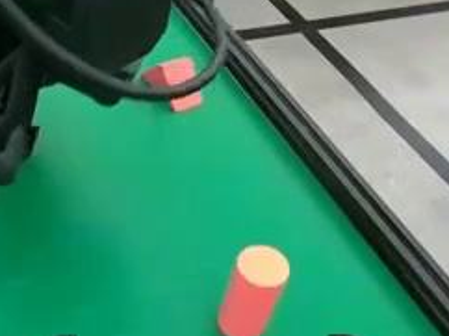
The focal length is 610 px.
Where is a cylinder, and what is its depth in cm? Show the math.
Location: (262, 264)
Opposite edges: (229, 286), (276, 302)
Size in the image = sqrt((276 - 229)**2 + (302 - 286)**2) = 50 px
True size ~ 2.7 cm
Depth = focal length * true size / size in the image = 610 * 2.7 / 50 = 32.9 cm
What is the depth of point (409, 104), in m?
2.016
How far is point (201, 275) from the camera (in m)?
0.398
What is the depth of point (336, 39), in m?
2.236
